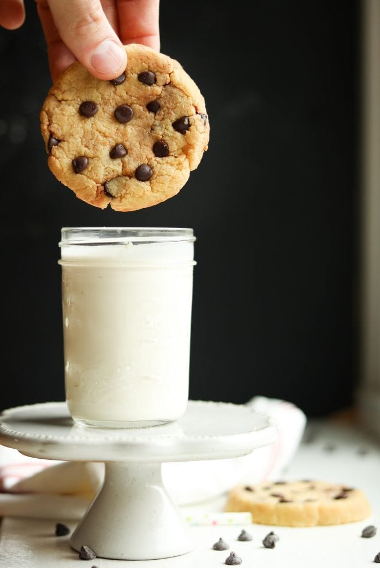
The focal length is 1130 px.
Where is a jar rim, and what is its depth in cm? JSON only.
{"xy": [122, 234], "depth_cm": 57.5}
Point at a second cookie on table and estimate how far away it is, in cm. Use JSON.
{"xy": [299, 503], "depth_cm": 63.6}
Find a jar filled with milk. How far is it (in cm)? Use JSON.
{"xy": [126, 324], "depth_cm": 56.8}
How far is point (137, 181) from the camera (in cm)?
58.0
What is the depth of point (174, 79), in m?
0.579
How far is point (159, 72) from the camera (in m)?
0.583
